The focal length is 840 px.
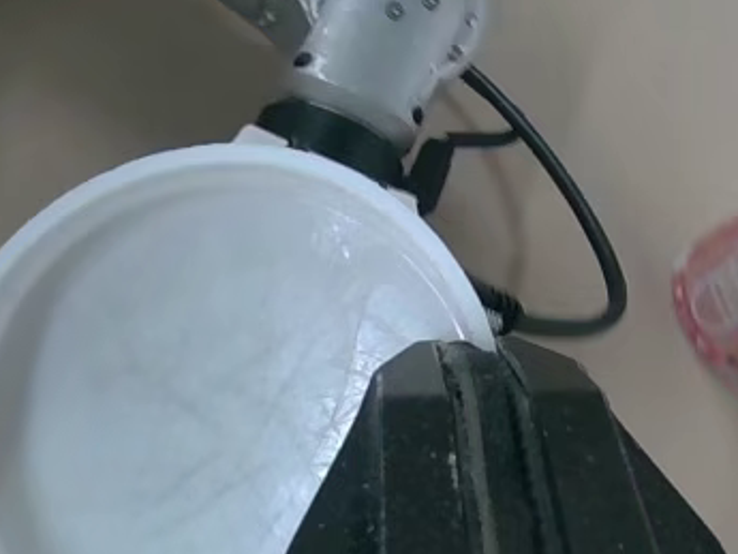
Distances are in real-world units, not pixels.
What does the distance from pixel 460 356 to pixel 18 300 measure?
0.06m

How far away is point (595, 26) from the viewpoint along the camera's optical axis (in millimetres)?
375

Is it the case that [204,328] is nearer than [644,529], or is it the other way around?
[644,529]

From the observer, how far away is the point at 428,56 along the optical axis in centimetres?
24.5

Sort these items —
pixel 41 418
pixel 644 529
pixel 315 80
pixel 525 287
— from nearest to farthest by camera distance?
pixel 644 529
pixel 41 418
pixel 315 80
pixel 525 287

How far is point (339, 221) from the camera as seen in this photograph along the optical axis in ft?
0.36

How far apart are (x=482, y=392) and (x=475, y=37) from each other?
20.0 centimetres

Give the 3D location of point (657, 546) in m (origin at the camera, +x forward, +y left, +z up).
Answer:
(0.061, -0.021, -0.020)

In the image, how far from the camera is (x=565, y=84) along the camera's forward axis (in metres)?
0.36

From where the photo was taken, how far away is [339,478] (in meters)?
0.07

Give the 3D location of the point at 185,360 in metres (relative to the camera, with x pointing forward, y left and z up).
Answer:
(0.110, 0.024, -0.011)

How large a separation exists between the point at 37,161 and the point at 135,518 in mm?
205

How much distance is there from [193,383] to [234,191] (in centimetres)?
2.5

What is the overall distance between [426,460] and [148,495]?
0.05 m

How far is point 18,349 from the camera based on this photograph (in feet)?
0.34

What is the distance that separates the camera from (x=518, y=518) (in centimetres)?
6.2

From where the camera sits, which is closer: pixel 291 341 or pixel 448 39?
pixel 291 341

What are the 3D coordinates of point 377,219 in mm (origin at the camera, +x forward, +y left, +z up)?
(108, -1, 7)

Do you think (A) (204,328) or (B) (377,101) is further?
(B) (377,101)

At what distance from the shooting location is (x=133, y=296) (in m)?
0.11

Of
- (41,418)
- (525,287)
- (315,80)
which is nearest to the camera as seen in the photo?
(41,418)

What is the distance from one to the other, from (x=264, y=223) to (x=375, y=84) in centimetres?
13.9

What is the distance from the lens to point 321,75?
0.24m
